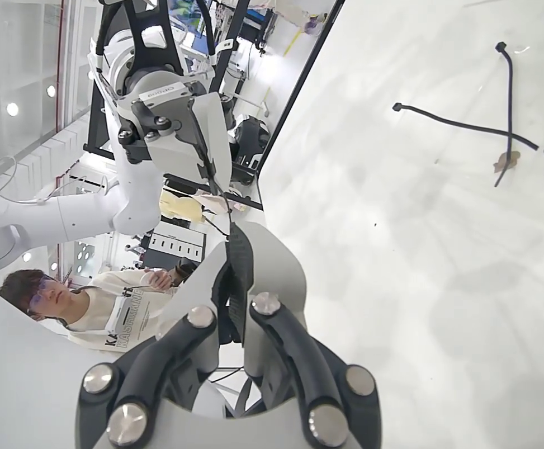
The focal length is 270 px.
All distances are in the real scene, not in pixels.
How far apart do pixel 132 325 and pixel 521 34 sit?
0.86 metres

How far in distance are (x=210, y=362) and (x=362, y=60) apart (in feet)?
1.26

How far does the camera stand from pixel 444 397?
16.1cm

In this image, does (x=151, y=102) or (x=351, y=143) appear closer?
(x=151, y=102)

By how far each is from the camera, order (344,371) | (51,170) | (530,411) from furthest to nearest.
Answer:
(51,170), (530,411), (344,371)

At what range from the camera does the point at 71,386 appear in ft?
1.12

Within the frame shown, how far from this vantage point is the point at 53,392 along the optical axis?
0.32 m

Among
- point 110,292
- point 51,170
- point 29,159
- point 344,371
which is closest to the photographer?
point 344,371

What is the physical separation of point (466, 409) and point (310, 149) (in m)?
0.33

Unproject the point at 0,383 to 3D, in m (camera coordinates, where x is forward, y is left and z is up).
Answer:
(0.288, 0.331, -0.196)

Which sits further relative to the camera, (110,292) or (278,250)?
(110,292)

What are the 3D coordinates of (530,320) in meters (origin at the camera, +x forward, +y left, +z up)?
(0.138, -0.125, -0.046)

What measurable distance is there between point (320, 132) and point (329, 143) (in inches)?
1.49

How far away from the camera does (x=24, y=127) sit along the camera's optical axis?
277.6cm

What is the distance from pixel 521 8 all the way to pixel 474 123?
84 mm

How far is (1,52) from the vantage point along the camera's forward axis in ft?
6.97

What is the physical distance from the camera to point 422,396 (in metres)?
0.17

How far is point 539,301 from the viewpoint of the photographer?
0.14 m

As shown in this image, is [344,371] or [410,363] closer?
[344,371]

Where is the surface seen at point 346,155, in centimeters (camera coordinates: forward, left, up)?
(32.0, -8.3, 7.7)

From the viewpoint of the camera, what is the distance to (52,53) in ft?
9.24

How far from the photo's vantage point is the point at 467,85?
20.7 cm

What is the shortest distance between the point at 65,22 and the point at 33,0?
476mm
